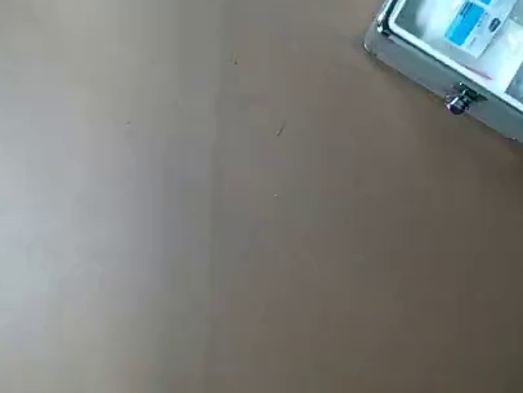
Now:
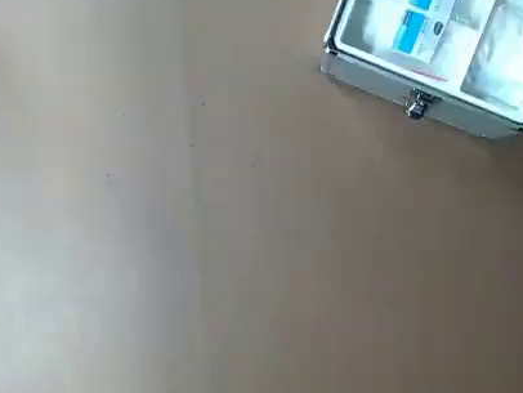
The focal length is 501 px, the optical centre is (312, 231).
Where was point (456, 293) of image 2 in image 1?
[460, 289]
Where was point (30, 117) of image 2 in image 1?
[53, 50]
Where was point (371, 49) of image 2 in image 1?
[422, 35]
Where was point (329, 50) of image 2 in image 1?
[381, 30]
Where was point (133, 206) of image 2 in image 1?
[151, 158]
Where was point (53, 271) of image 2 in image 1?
[60, 212]
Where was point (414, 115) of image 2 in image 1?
[454, 109]
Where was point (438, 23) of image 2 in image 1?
[496, 20]
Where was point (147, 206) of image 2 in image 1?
[165, 160]
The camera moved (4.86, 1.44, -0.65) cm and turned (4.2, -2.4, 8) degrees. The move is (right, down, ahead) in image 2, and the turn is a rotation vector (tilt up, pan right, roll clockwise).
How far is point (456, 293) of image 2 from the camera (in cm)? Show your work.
Same point in image 1: (460, 289)
Lens distortion: small
Without the rotation = (460, 289) rotated by (-4.2, 2.4, -8) degrees = (494, 304)
Shift in x = 494 − 456 = 38 px
Pixels from centre = 494 − 312 = 182 px
Depth = (focal length × move right − pixels from centre × move ahead) / shift = (501 × 4.86 − 182 × (-0.65)) / 38 = (2434.86 − (-118.3)) / 38 = 2553.16 / 38 = 67.2 cm
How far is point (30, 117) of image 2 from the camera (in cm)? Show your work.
Same point in image 1: (53, 50)
Lens distortion: small
Without the rotation = (53, 50) rotated by (-4.2, 2.4, -8) degrees = (65, 128)
Shift in x = 65 − 30 = 35 px
Pixels from centre = 65 − 312 = -247 px
Depth = (focal length × move right − pixels from centre × move ahead) / shift = (501 × 4.86 − (-247) × (-0.65)) / 35 = (2434.86 − 160.55) / 35 = 2274.31 / 35 = 65.0 cm
